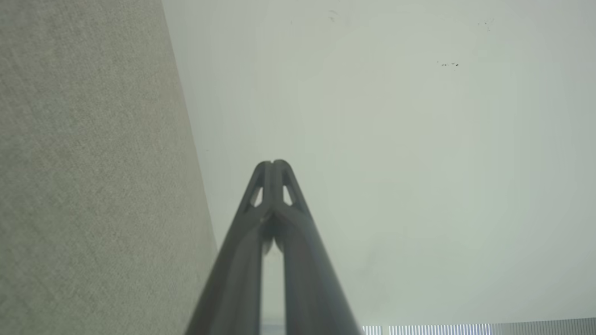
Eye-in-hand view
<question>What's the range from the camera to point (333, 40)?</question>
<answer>Roughly 0.53 metres.</answer>
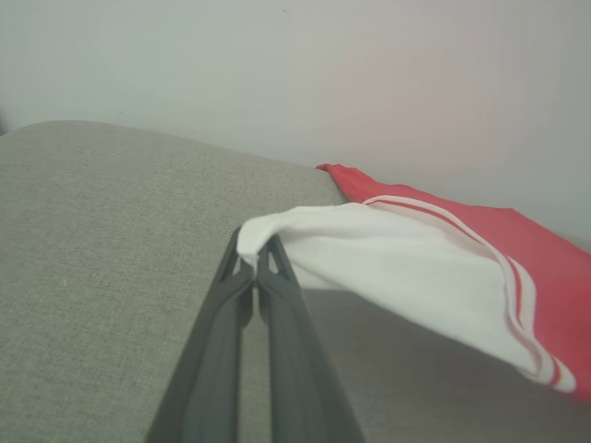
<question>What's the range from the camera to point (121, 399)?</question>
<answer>Roughly 0.15 metres.</answer>
